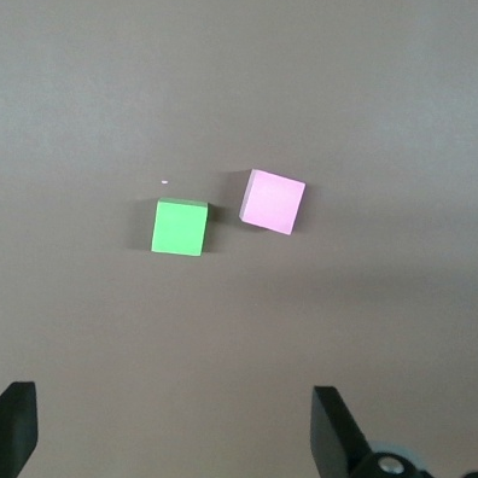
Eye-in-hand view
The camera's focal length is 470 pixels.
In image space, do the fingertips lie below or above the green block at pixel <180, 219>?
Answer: Below.
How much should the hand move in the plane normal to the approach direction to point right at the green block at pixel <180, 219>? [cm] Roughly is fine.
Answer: 2 cm left and 4 cm up.
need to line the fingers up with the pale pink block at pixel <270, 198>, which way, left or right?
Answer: Right.
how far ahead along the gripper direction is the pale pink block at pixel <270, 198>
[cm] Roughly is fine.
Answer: 39 cm.
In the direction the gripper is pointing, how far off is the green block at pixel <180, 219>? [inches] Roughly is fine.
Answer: 15 in.
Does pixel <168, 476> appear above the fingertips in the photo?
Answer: No.
